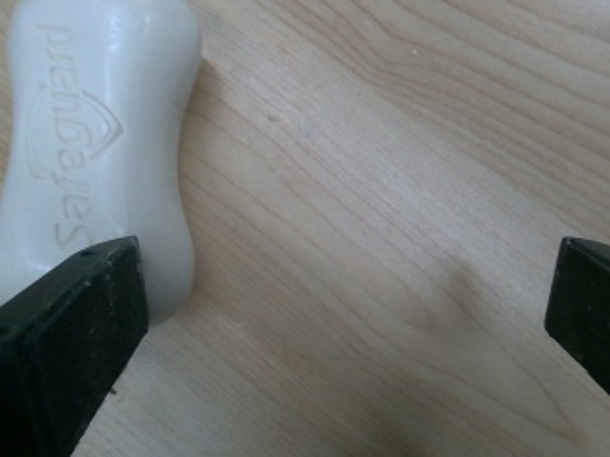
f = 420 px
[request] Can you tell if pixel (149, 372) is more than 20 centimeters away from the camera? Reply YES or NO.
[reply] NO
[request] Can you tell if pixel (368, 265) is more than 6 centimeters away from the camera? Reply YES or NO.
[reply] YES
[request] Can you tell if pixel (162, 23) is more than 6 centimeters away from the camera? Reply YES or NO.
[reply] YES
[request] Can you tell if pixel (159, 427) is more than 26 centimeters away from the camera? Reply YES or NO.
[reply] NO
[request] Can you tell if pixel (481, 379) is more than 26 centimeters away from the camera? Reply YES or NO.
[reply] NO
[request] Can you tell if pixel (546, 387) is more than 5 centimeters away from the camera? Reply YES or NO.
[reply] YES
[request] How much distance separates the camera from pixel (580, 299), in centimeters?
[reply] 7.8 centimeters
[request] Could you work out the distance between pixel (368, 265) and pixel (162, 23), in centimeters?
[reply] 8.4 centimeters
